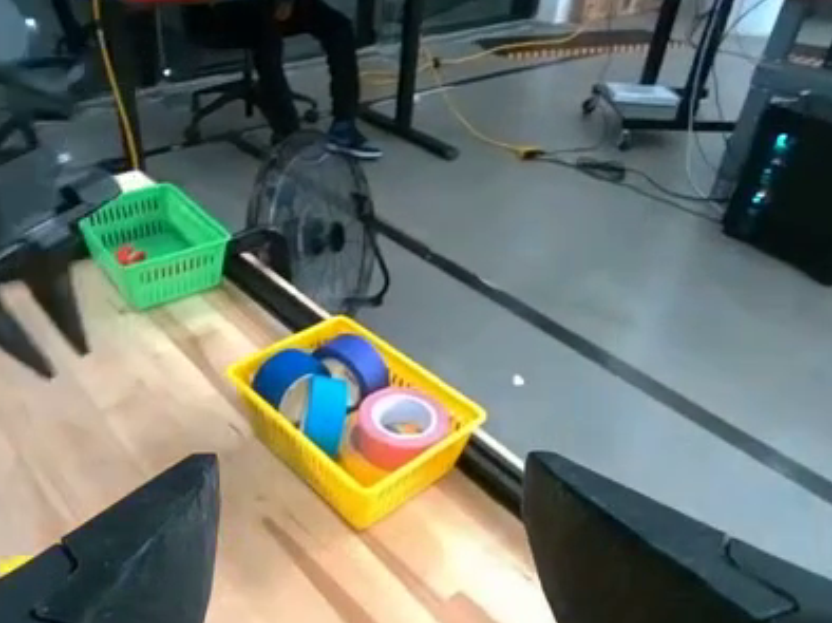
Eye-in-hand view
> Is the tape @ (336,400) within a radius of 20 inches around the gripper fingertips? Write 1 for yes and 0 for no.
1
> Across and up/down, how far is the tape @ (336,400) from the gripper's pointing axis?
0.1 inches to the right, 5.1 inches down
